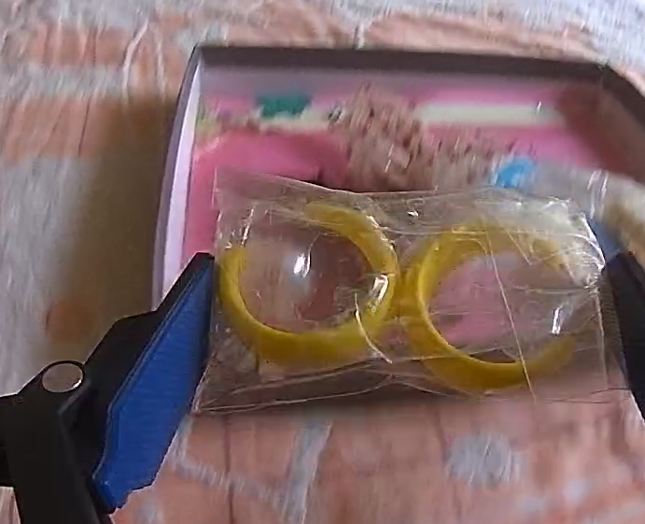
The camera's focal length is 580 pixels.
<question>Distance of pixel (294, 426) from the lens? Round it.</question>
<answer>Roughly 21 cm</answer>
<question>Along the viewing direction, how far away is pixel (2, 493)? Round it.</question>
<answer>Roughly 17 cm</answer>
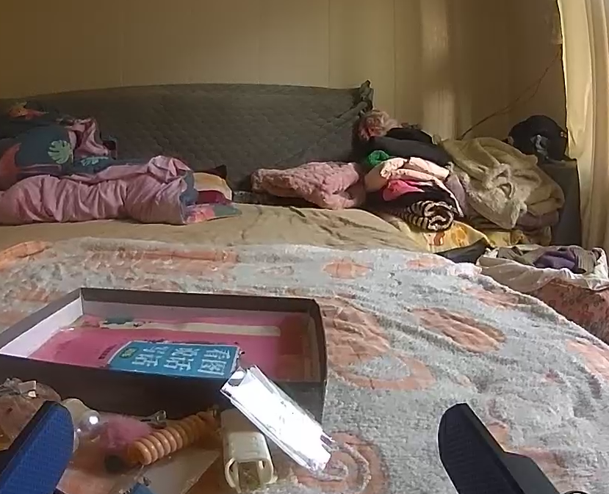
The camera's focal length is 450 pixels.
<question>Distance of pixel (294, 444) from the lens? Round it.</question>
<answer>Roughly 27 cm</answer>
<question>Along the viewing direction, how far away is pixel (292, 45)? Round it.</question>
<answer>Roughly 236 cm</answer>
